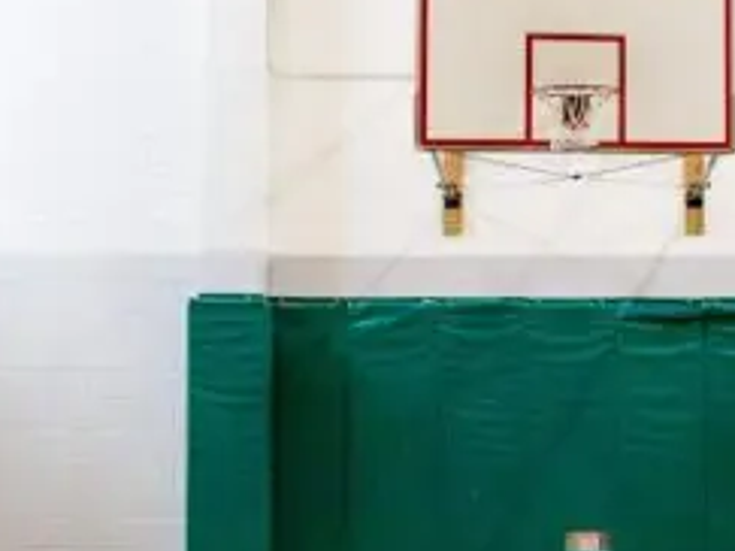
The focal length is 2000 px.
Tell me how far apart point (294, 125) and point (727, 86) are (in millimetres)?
3264

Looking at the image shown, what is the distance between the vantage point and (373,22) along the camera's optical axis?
1449cm

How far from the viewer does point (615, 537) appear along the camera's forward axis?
46.1ft

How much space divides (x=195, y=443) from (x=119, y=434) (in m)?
0.58

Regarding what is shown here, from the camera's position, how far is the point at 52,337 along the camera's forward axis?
14.4 metres

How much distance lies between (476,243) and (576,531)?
216 centimetres

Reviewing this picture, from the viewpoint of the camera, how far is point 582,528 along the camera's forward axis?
14.1 metres

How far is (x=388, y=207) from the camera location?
14.4 metres

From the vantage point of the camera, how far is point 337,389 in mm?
14268

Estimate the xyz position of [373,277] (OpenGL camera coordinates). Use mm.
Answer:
(47, -11, -14374)

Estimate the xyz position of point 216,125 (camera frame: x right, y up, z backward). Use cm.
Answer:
(-105, 105, -1423)

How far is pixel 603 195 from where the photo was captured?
14280 millimetres

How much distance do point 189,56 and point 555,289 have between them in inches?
121

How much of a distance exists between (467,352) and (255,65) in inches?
99.0

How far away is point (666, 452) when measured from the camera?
14.1 m

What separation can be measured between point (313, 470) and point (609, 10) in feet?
12.7

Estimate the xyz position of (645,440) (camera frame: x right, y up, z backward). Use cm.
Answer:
(197, -117, -1409)

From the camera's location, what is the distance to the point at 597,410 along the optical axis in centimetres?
1412
